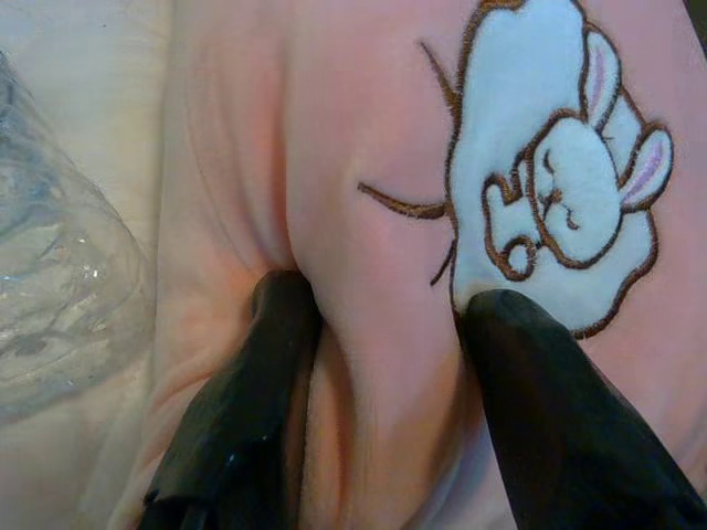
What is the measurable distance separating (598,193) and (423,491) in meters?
0.080

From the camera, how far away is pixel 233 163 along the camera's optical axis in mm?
95

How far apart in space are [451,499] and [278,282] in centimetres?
5.3

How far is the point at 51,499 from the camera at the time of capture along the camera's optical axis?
118mm

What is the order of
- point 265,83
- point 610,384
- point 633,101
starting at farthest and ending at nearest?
1. point 633,101
2. point 265,83
3. point 610,384

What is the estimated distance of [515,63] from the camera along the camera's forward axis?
98mm

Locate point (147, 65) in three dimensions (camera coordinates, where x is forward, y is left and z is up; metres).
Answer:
(0.200, 0.094, 0.090)

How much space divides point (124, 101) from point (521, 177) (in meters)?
0.165

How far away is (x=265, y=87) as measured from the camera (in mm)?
90

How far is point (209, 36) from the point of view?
9.5 cm

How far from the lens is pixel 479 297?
0.310 feet

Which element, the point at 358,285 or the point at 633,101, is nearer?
the point at 358,285

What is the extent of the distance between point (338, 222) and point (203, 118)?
4.0 centimetres

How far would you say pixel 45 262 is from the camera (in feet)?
0.454

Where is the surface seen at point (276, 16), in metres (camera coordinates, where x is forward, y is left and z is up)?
(0.088, 0.016, 0.049)

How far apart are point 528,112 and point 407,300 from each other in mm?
53

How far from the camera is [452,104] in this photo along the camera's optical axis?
9.2 cm

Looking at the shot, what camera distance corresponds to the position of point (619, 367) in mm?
112

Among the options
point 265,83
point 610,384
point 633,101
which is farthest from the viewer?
point 633,101

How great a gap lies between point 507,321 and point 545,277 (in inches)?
1.21

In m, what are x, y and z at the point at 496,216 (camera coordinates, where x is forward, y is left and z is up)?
(0.100, -0.031, 0.011)

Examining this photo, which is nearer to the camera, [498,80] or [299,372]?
[299,372]

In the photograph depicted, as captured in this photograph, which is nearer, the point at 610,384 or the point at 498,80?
the point at 610,384
